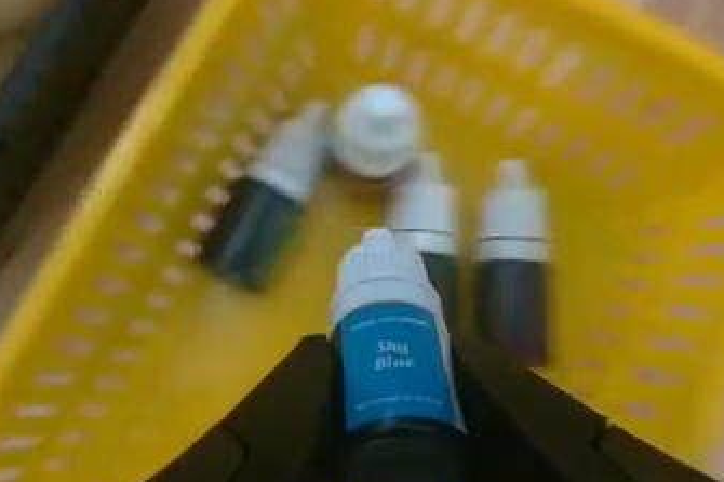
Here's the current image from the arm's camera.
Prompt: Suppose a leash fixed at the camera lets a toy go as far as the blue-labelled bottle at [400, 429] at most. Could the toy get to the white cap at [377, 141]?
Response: No

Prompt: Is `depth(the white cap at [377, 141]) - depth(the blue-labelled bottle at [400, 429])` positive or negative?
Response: Positive

